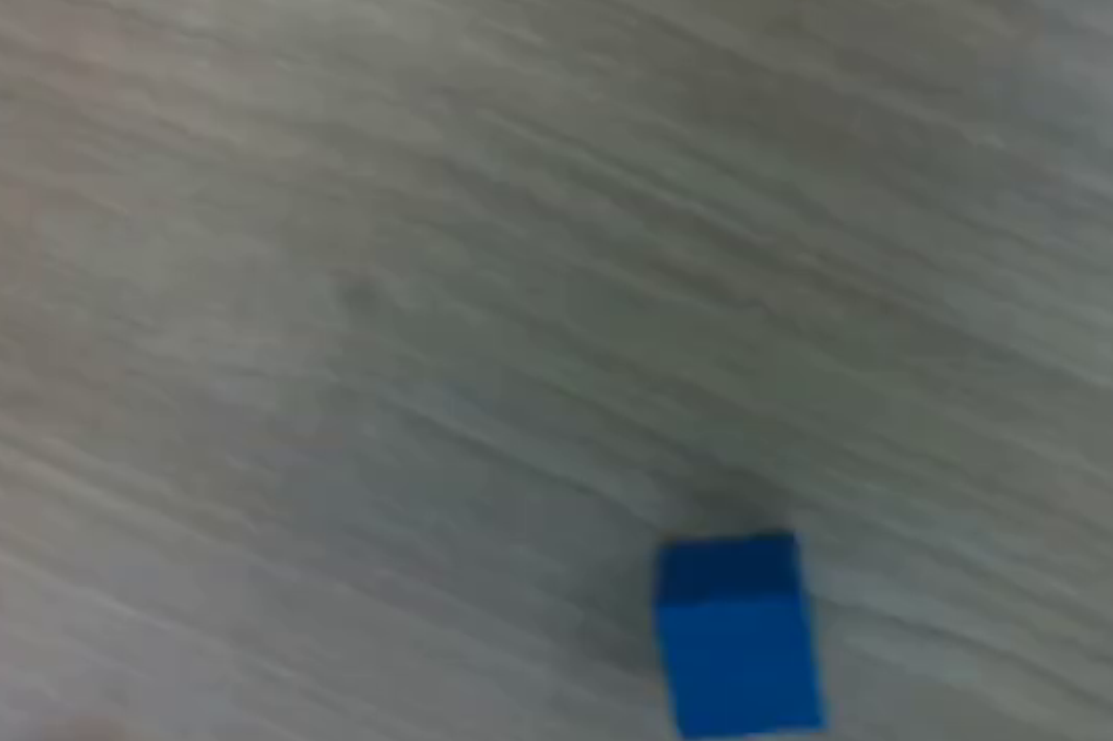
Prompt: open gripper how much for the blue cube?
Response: My estimate is 2.4 cm.

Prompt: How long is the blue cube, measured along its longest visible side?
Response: I'd guess 3.4 cm.

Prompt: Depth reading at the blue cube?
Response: Maybe 21.0 cm.

